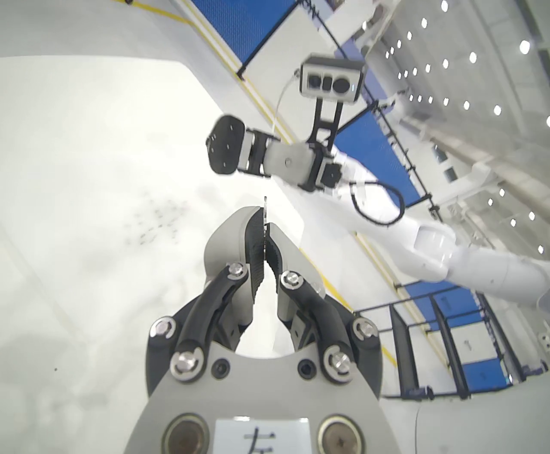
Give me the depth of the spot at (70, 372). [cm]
Depth: 17.5 cm.
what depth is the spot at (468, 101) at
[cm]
Roughly 403.0 cm.
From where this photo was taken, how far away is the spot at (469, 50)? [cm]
Its depth is about 323.8 cm.
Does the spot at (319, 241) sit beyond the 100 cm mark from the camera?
Yep.
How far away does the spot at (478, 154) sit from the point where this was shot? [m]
Looks like 3.770 m.
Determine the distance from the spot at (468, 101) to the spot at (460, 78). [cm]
roughly 55.0 cm
